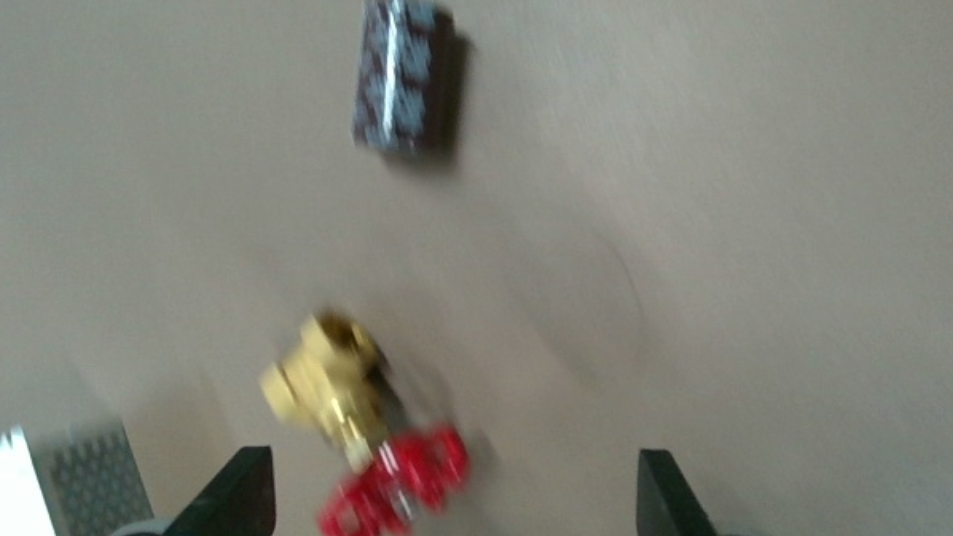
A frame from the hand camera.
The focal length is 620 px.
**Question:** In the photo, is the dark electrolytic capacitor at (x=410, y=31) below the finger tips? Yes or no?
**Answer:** No

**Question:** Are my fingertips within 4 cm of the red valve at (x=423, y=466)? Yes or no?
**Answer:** Yes

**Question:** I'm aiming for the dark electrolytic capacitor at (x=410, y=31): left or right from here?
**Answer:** Left

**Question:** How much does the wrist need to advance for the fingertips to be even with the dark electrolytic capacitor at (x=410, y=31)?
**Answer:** 4.0 cm

